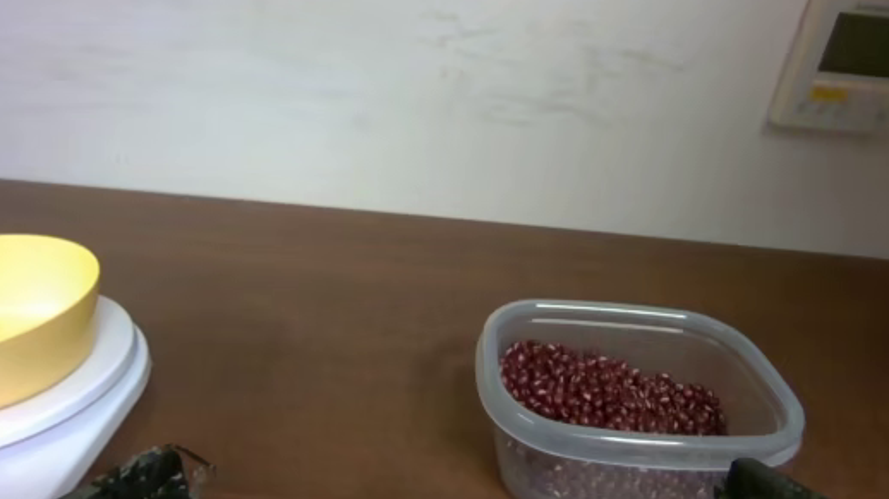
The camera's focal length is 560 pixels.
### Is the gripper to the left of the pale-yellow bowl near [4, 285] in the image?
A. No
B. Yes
A. No

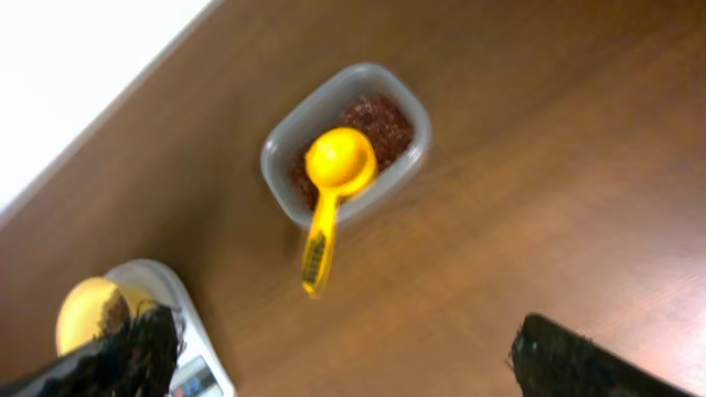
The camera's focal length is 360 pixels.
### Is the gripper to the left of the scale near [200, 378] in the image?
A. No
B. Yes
A. No

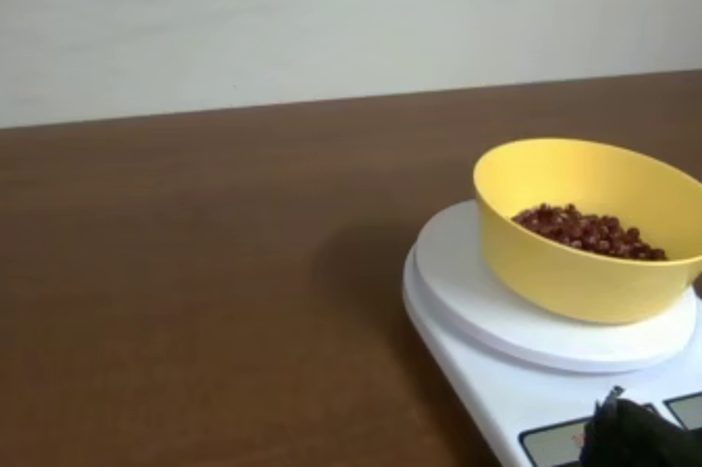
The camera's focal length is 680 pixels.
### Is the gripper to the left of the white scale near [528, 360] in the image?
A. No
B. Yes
B. Yes

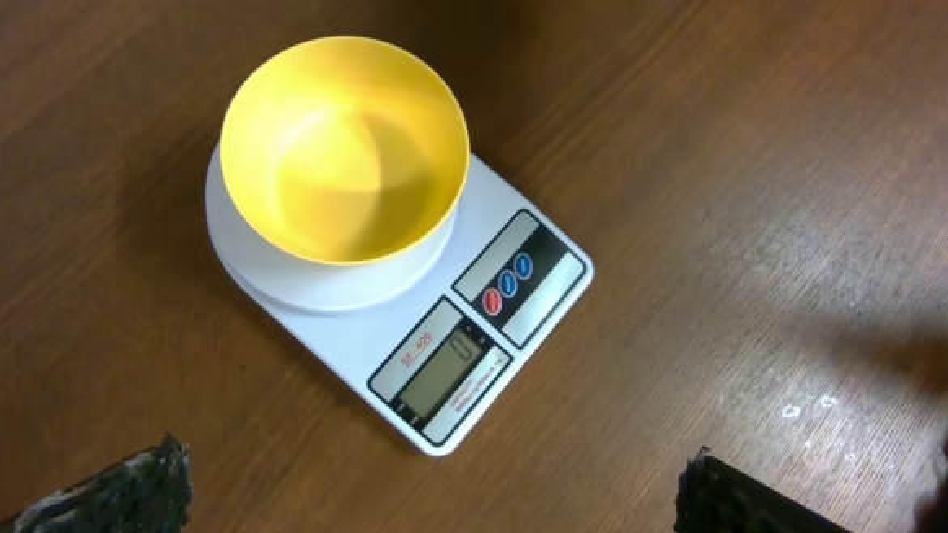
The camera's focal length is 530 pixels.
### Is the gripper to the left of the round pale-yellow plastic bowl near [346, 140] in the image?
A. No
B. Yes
A. No

